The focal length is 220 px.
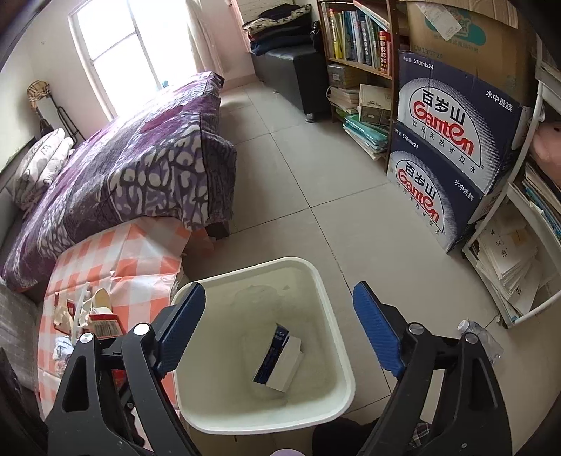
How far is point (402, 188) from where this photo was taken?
0.644m

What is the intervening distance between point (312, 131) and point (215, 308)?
3.132 ft

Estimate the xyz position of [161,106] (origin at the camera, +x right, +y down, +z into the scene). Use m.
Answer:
(-0.541, -0.557, 0.761)

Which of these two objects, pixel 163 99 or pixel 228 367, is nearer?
pixel 228 367

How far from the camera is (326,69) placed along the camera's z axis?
806mm

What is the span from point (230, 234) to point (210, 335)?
1.285 feet

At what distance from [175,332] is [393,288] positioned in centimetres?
54.3

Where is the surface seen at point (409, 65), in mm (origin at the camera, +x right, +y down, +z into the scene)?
(333, -423, 362)

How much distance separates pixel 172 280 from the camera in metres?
0.329

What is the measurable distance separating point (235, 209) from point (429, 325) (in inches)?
27.90

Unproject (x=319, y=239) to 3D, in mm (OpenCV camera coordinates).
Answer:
(112, 31, 622)

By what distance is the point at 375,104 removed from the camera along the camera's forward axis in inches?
23.75

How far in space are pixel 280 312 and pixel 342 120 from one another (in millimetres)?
924

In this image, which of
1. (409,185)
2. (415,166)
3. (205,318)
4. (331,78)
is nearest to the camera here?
(205,318)

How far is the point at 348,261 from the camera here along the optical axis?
56.2cm

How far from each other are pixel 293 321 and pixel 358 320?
15.8 centimetres

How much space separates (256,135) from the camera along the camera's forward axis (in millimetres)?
1086

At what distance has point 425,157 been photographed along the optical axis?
466 mm

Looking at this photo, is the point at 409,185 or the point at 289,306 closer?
the point at 289,306

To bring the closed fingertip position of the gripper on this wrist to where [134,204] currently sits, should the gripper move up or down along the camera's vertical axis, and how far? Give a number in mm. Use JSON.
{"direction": "up", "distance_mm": 99}

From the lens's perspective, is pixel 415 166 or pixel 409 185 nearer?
pixel 415 166

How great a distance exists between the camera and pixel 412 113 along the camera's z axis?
45.6 cm

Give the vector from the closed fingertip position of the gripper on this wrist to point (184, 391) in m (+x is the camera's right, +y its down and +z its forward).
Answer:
(-0.129, 0.179, 0.077)

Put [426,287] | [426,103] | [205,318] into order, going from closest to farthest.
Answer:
1. [205,318]
2. [426,103]
3. [426,287]

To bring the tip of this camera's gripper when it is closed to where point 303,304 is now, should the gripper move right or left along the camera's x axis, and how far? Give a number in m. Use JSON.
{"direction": "right", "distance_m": 0.043}

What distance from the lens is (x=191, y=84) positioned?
36.95 inches

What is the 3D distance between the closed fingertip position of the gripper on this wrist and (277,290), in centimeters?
23.2
